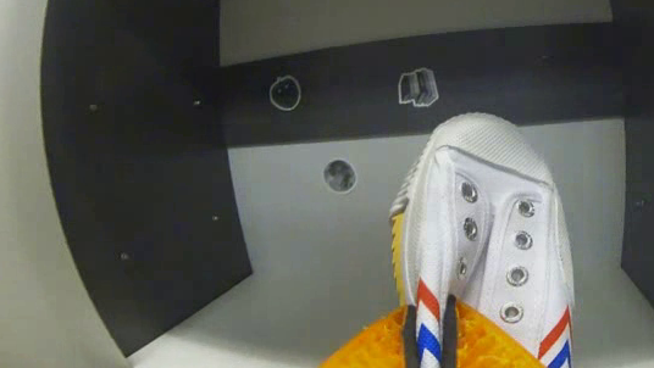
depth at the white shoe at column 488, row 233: 6.2 in
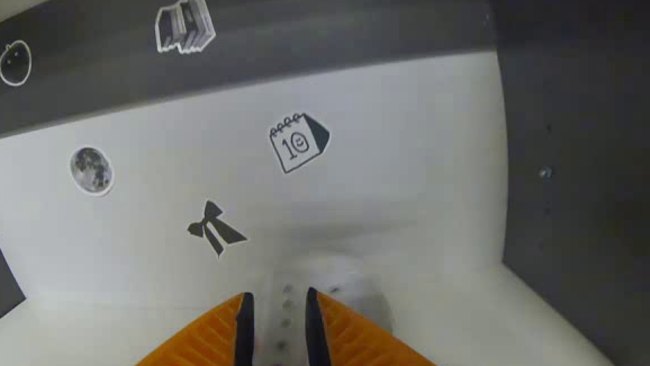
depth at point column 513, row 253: 10.7 in
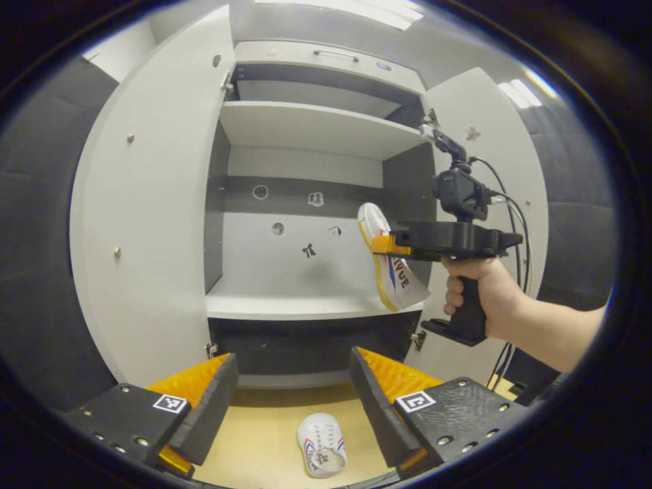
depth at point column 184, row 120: 7.2 in
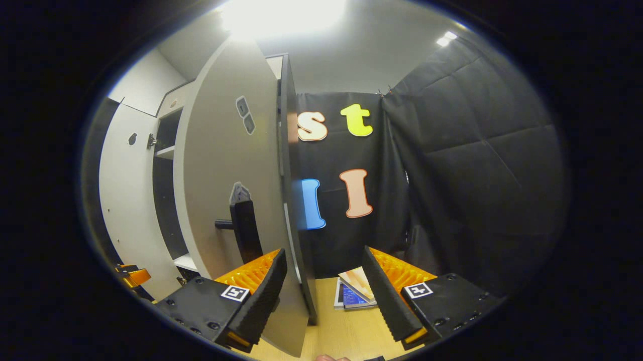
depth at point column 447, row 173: 20.5 in
